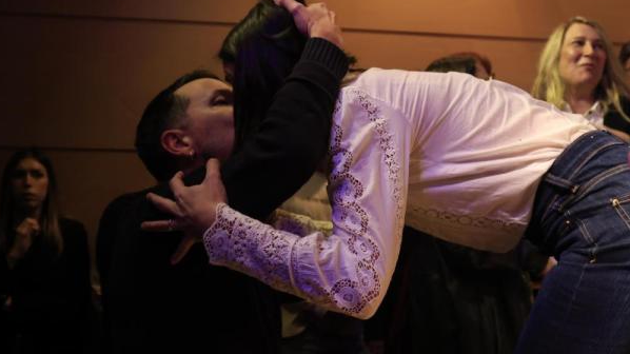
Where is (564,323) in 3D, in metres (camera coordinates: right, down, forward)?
(0.36, 0.21, 1.12)

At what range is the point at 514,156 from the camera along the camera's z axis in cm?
120

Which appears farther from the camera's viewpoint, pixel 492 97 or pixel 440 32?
pixel 440 32

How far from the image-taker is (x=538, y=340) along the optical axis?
1.14 meters

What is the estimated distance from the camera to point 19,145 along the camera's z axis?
10.1 ft

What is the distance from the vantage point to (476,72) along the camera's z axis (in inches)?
92.2

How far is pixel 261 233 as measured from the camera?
3.60 ft

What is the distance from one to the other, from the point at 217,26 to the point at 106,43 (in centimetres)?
44

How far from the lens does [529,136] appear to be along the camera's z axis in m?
1.21

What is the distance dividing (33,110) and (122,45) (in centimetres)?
42

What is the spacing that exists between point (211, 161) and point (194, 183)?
0.05 m

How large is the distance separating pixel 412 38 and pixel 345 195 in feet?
7.33

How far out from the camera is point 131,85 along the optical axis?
3.13 m

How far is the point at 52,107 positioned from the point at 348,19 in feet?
4.03

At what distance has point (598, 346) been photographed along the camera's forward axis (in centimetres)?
110

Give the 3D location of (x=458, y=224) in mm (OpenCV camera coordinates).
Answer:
(239, 79, 1283)

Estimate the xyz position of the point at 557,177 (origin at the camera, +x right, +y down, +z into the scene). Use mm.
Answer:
(375, 1, 1184)

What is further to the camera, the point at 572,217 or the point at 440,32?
the point at 440,32

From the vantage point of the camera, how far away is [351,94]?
1174mm

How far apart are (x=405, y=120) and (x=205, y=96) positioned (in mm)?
425
